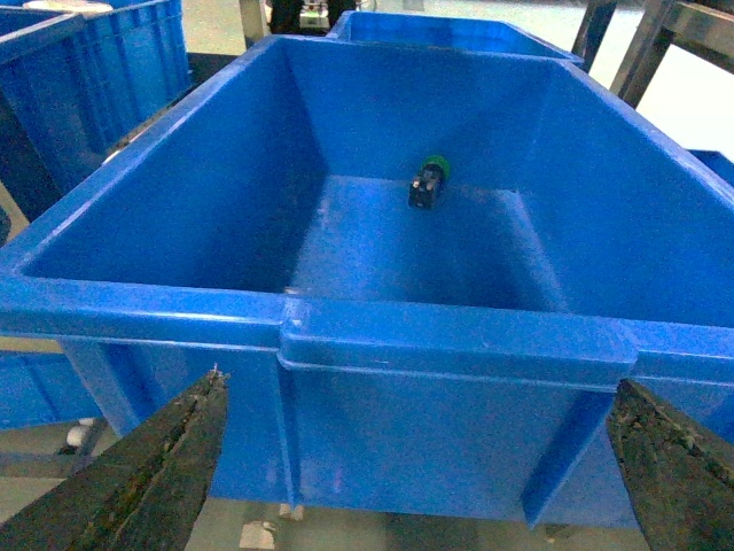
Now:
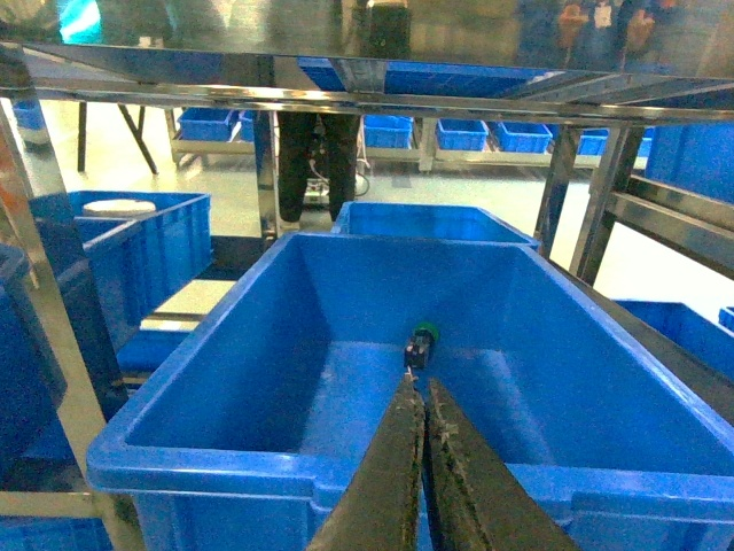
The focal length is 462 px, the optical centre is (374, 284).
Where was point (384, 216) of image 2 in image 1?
[392, 30]
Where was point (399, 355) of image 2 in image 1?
[404, 192]
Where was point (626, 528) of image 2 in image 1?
[685, 393]
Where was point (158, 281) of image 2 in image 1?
[126, 102]
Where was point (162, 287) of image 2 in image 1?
[131, 110]
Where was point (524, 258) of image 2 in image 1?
[563, 75]
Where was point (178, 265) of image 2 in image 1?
[149, 85]
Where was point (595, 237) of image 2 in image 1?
[642, 62]
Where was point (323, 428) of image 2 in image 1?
[316, 269]
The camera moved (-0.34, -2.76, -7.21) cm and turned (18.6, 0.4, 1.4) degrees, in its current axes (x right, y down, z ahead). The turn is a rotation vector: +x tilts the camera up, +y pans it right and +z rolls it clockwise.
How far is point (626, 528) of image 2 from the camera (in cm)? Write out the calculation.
Match in image 1: (685, 393)
Lens distortion: small
With the camera's turn undone = (685, 393) rotated by (-18.6, -0.4, -1.4) degrees = (729, 561)
Disparity in x = 729 − 626 = 103 px
Pixels from centre = 729 − 374 = 355 px
Depth = (focal length × move right − pixels from centre × move ahead) ÷ disparity = (462 × (-0.34) − 355 × (-7.21)) ÷ 103 = (-157.08 − (-2559.55)) ÷ 103 = 2402.47 ÷ 103 = 23.3 cm
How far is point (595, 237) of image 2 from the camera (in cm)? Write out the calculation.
Match in image 1: (642, 62)
Lens distortion: small
With the camera's turn undone = (642, 62) rotated by (-18.6, -0.4, -1.4) degrees = (610, 222)
Disparity in x = 610 − 595 = 15 px
Pixels from centre = 610 − 374 = 236 px
Depth = (focal length × move right − pixels from centre × move ahead) ÷ disparity = (462 × (-0.34) − 236 × (-7.21)) ÷ 15 = (-157.08 − (-1701.56)) ÷ 15 = 1544.48 ÷ 15 = 103.0 cm
